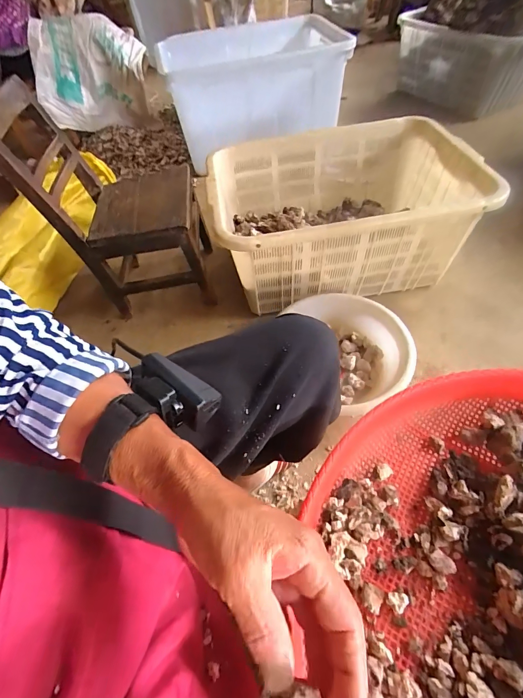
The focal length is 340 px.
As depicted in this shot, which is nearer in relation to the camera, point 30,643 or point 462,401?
point 30,643

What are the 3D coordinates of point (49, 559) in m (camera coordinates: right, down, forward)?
(-0.142, 0.141, 0.226)

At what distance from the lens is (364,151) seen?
998mm

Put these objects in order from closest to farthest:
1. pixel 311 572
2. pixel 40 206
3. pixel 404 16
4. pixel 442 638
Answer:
pixel 311 572, pixel 442 638, pixel 40 206, pixel 404 16

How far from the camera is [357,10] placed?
2.054 m

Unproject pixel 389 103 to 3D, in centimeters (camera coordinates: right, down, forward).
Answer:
(64.8, -124.7, 171.6)

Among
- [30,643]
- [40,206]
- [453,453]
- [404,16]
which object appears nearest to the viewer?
[30,643]

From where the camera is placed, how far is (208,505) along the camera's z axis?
0.196 m

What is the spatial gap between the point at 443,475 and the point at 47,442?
395mm

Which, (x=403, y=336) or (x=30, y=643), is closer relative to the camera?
(x=30, y=643)

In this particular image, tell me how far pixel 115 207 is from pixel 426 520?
0.875 metres

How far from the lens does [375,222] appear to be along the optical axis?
69.1 centimetres

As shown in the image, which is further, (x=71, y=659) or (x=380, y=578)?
(x=380, y=578)

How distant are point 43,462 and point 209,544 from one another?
165 mm

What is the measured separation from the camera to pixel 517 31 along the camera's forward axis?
1333mm

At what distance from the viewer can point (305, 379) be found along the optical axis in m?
0.357

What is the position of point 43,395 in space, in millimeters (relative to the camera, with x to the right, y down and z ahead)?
(-152, 33, 236)

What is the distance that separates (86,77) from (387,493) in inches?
73.22

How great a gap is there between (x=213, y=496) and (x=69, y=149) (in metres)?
0.946

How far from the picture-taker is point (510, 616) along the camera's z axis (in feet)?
0.996

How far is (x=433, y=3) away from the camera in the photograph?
151.1cm

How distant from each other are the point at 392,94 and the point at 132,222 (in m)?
1.622

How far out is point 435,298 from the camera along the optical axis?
94.0cm
